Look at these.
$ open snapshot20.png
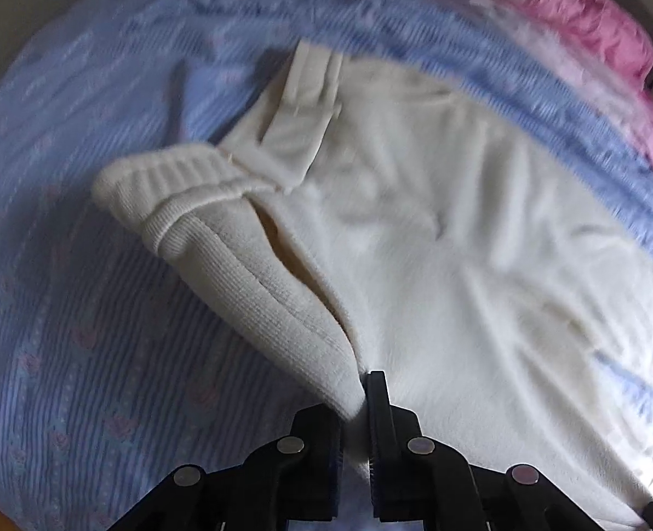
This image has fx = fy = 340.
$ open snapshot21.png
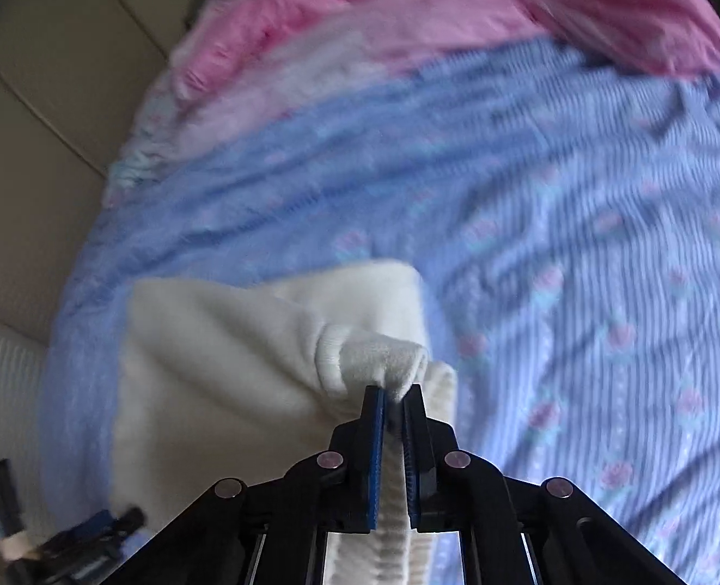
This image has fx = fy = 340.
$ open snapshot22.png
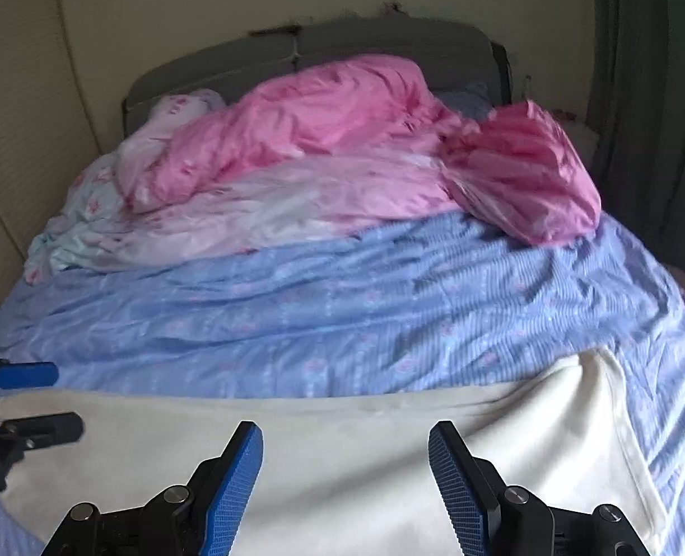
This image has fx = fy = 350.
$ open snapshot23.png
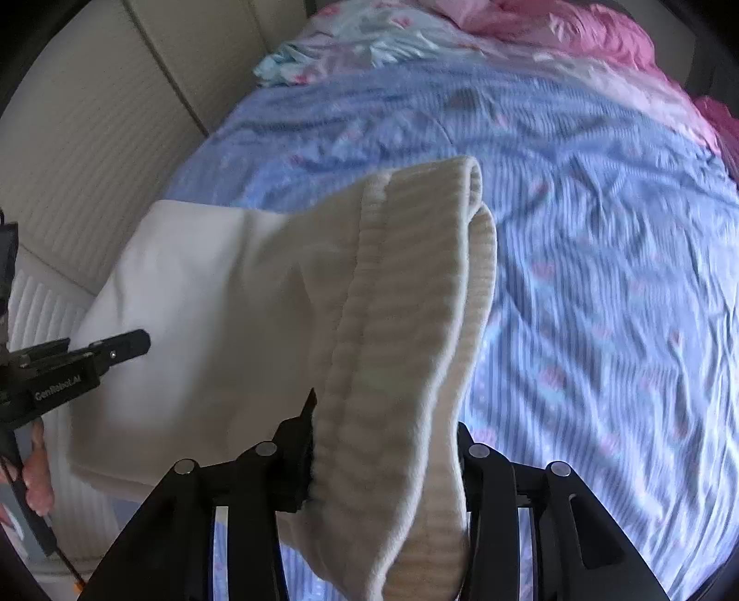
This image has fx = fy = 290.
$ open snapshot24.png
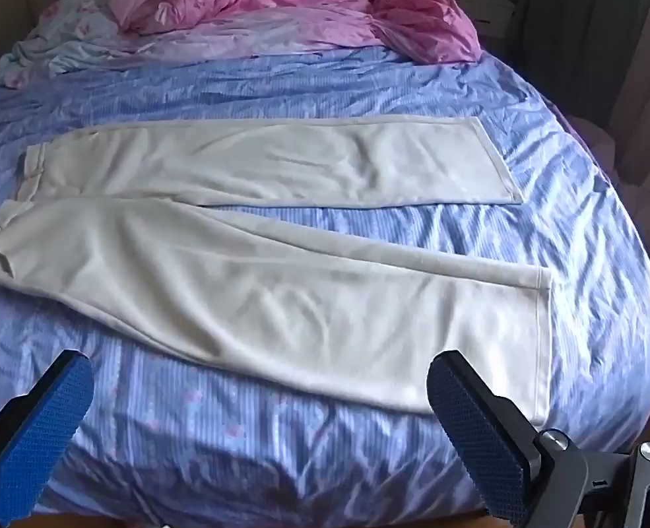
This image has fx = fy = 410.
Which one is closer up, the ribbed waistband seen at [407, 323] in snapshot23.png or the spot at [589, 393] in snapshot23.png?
The ribbed waistband seen at [407, 323] in snapshot23.png, it seems.
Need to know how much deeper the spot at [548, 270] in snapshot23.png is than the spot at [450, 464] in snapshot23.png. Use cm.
Close to 13.5 centimetres.
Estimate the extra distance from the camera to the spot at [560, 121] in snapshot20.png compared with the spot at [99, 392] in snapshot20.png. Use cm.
Approximately 19.0 centimetres.
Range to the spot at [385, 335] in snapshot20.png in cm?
Roughly 18.6 centimetres from the viewpoint.
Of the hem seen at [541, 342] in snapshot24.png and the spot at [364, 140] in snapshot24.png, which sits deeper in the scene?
The spot at [364, 140] in snapshot24.png sits farther back.
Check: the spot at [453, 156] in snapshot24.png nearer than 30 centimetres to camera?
no
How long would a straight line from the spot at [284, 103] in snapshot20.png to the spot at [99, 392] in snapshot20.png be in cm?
About 26.7 centimetres, straight-line.
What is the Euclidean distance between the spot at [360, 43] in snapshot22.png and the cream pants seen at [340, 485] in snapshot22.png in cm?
Approximately 159.1 centimetres.
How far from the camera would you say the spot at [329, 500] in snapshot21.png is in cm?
About 6.5 centimetres.
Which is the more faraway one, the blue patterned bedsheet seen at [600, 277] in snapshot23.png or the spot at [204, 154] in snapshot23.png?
The spot at [204, 154] in snapshot23.png, it's more distant.
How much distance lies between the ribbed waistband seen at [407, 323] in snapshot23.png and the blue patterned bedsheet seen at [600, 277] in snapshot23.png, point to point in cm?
Roughly 22.1 centimetres in a straight line.
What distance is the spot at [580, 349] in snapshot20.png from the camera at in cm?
Its depth is about 23.7 centimetres.
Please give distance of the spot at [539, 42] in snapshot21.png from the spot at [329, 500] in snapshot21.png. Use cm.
Just about 45.2 centimetres.
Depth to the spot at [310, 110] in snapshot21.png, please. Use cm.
Looks like 35.9 centimetres.
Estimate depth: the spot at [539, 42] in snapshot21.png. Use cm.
Approximately 26.9 centimetres.
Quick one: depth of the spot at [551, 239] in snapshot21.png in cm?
I'd estimate 20.0 centimetres.
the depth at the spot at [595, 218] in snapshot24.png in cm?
Approximately 64.3 centimetres.
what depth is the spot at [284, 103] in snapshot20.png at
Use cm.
26.5 centimetres from the camera.
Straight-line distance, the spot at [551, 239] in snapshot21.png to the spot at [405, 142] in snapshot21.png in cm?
Roughly 14.5 centimetres in a straight line.
